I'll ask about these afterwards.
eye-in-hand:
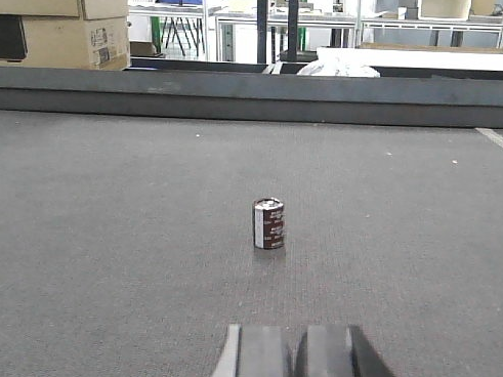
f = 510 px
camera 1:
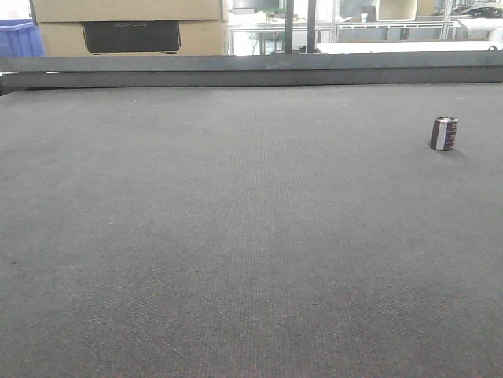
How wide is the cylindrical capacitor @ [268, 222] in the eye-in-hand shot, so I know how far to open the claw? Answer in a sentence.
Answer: I'd estimate 0.029 m.
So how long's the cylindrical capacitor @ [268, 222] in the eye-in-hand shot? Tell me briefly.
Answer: Roughly 0.048 m at its longest.
